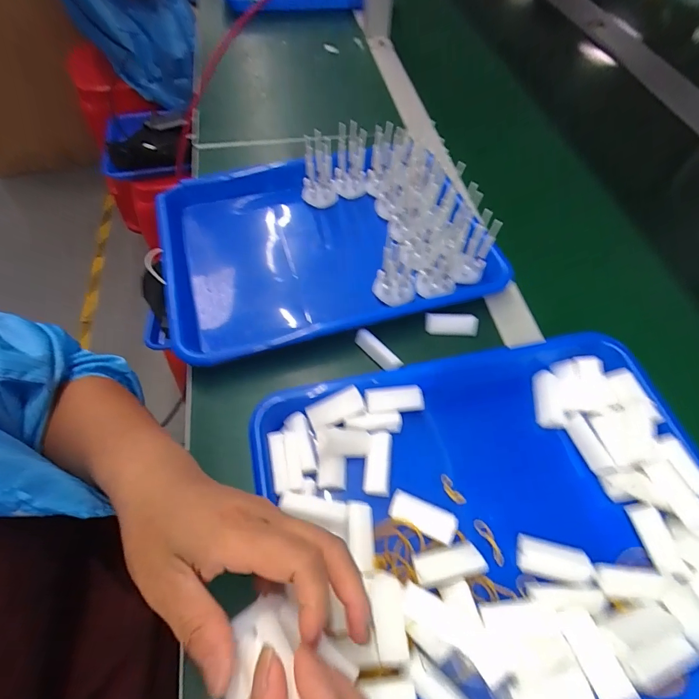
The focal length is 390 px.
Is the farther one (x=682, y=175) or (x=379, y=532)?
(x=682, y=175)

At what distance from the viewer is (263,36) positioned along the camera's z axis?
2.251 ft

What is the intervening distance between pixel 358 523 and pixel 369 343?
0.505 feet

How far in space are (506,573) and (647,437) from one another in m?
0.16

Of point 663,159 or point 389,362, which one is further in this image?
point 663,159

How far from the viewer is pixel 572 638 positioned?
0.24m

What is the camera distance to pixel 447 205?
0.38m

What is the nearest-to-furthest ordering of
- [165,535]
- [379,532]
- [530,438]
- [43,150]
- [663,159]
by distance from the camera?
[165,535], [379,532], [530,438], [663,159], [43,150]

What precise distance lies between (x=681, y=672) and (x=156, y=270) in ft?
2.84

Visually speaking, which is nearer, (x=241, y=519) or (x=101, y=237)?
(x=241, y=519)

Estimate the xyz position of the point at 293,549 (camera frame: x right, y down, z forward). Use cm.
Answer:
(-2.5, 9.0, 17.7)

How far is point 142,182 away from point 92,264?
0.64m

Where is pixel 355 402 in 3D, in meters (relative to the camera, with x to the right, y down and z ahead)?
(0.005, 0.042, 0.316)

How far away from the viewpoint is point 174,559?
185 mm

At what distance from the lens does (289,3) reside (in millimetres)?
723

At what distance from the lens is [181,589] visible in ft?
0.60

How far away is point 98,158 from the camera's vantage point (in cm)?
122.5

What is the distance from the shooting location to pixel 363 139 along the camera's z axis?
1.384ft

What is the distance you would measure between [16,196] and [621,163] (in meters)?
1.85

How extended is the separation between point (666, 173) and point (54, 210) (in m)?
1.85

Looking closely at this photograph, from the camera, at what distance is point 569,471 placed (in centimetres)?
33.1

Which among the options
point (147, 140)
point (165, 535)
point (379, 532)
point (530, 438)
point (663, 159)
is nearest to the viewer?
point (165, 535)

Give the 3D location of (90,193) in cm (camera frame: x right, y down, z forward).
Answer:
(-84.5, -51.0, 127.9)
